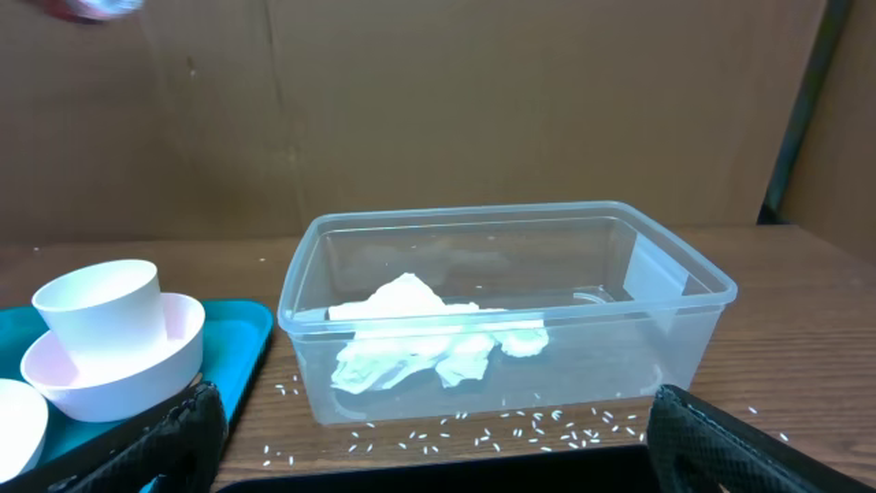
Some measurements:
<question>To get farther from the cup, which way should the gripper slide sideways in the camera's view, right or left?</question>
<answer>right</answer>
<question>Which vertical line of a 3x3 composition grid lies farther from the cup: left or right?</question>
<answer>right</answer>
